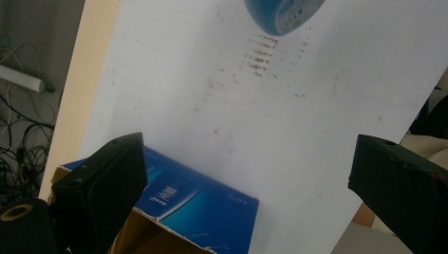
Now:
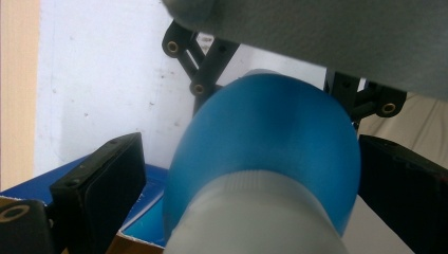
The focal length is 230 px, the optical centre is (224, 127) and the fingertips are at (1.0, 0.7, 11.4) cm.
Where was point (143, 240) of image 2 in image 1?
[176, 233]
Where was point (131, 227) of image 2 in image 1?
[167, 218]
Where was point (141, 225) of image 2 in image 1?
[175, 218]
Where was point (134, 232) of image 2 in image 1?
[170, 223]
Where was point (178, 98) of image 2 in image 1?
[221, 108]
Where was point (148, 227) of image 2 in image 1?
[181, 221]
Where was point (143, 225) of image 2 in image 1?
[177, 219]
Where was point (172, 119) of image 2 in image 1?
[212, 126]
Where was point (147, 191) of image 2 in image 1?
[183, 188]
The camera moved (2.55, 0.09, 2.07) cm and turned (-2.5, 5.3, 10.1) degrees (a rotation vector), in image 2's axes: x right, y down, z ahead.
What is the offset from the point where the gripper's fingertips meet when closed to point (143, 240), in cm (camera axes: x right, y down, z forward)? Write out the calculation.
Same point in image 1: (176, 233)
Lens distortion: small
Corrected for the turn = (176, 233) rotated by (2.5, -5.3, -10.1) degrees = (173, 232)
Parallax in x = 173 - 143 = 30 px
Pixels from centre = 173 - 224 = -51 px
Depth = (focal length × move right - pixels from centre × move ahead) / parallax = (230 × 2.55 - (-51) × 2.07) / 30 = (586.5 - (-105.57)) / 30 = 692.07 / 30 = 23.1 cm
Right of the camera ≈ -8.2 cm
Down from the camera ≈ 11.5 cm
From the fingertips = (right, down, depth) - fingertips = (-8.2, 11.5, 23.1) - (1.0, 0.7, 11.4) = (-9.2, 10.8, 11.7) cm
Between the fingers? no
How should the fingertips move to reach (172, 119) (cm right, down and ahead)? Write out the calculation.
Same point in image 1: (212, 126)
Lens distortion: small
Corrected for the turn = (212, 126) rotated by (2.5, -5.3, -10.1) degrees = (190, 120)
Parallax in x = 190 - 172 = 18 px
Pixels from centre = 190 - 224 = -34 px
Depth = (focal length × move right - pixels from centre × move ahead) / parallax = (230 × 2.55 - (-34) × 2.07) / 18 = (586.5 - (-70.38)) / 18 = 656.88 / 18 = 36.5 cm
Right of the camera = (x - centre x) × depth / focal length = (172 - 224) × 36.5 / 230 = -8.3 cm
Down from the camera = (y - centre y) × depth / focal length = (119 - 127) × 36.5 / 230 = -1.3 cm
From the fingertips = (right, down, depth) - fingertips = (-8.3, -1.3, 36.5) - (1.0, 0.7, 11.4) = (-9.3, -2.0, 25.1) cm
Between the fingers? no
